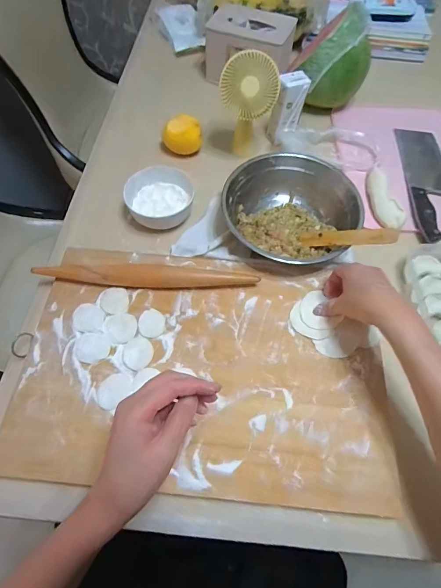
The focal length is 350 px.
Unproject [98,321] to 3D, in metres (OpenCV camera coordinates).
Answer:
(-0.167, 0.037, 0.473)

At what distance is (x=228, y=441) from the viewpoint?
0.407 m

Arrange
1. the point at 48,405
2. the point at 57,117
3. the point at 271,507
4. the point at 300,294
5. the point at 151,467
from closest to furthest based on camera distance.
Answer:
the point at 151,467, the point at 271,507, the point at 48,405, the point at 300,294, the point at 57,117

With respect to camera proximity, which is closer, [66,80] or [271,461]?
[271,461]

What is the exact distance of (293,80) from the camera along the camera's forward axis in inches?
22.84

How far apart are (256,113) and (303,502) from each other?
560 mm

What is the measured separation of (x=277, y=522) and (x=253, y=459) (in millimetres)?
67

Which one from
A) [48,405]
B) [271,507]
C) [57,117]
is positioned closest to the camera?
[271,507]

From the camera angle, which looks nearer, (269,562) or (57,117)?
(269,562)

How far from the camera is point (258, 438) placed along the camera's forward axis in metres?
0.410

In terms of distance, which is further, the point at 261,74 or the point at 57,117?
the point at 57,117

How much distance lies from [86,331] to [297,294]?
0.297 metres

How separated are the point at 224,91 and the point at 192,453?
522 mm

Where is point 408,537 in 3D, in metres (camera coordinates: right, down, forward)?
(0.203, 0.263, 0.374)

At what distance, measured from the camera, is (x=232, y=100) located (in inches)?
21.64

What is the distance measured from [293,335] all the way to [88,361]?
0.273 m

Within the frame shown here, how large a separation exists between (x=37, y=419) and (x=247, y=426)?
0.250 m

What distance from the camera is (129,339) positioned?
1.520 feet

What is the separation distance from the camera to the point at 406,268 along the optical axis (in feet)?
1.727

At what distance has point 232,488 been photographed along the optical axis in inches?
15.20

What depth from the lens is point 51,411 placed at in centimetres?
41.9

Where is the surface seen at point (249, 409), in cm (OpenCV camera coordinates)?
(3.5, 14.1, 42.4)

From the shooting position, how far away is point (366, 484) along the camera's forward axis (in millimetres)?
386
